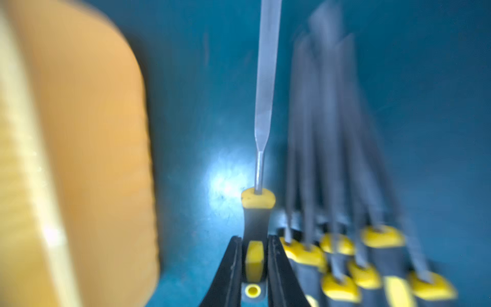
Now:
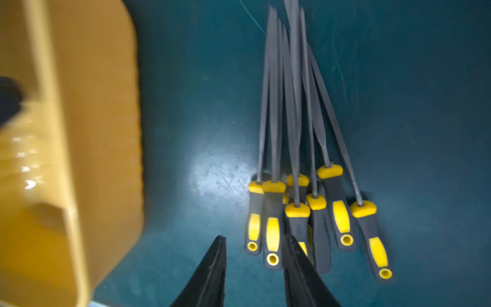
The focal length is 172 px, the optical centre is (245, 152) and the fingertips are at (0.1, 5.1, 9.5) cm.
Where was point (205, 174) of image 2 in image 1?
[224, 225]
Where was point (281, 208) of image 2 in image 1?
[317, 282]
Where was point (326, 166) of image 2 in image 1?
[375, 229]
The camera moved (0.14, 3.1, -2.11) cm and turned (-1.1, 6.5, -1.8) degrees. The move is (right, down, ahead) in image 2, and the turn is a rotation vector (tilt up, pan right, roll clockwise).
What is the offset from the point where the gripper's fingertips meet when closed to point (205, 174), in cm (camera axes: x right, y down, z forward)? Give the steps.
In image 1: (224, 225)
Lens distortion: small, but non-square pixels can throw off triangulation
Depth ~ 15.1 cm
Right of the camera = (x - centre x) * depth / focal length = (205 - 245) * 15.1 / 172 = -3.5 cm
Down from the camera = (y - centre y) * depth / focal length = (174 - 152) * 15.1 / 172 = 1.9 cm
Offset = (right, down, depth) - fingertips = (-3.5, 1.9, 15.1) - (0.1, 5.1, 9.5) = (-3.6, -3.2, 5.6) cm
Between the fingers? no
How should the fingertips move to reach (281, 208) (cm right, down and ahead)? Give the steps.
In image 1: (317, 282)
Lens distortion: small
With the camera's turn undone = (317, 282) rotated by (1.1, -6.5, 1.8) degrees = (290, 274)
Parallax in y = 274 - 208 = 66 px
Pixels from centre = 274 - 152 = 122 px
Depth = (focal length * move down - pixels from centre * move ahead) / parallax = (172 * 3.1 - 122 * (-2.11)) / 66 = (533.2 - (-257.42)) / 66 = 790.62 / 66 = 12.0 cm
Right of the camera ~ 2.5 cm
Down from the camera ~ 3.7 cm
Offset = (right, down, depth) - fingertips = (2.5, 3.7, 12.0) - (0.1, 5.1, 9.5) = (2.4, -1.4, 2.5) cm
Between the fingers? no
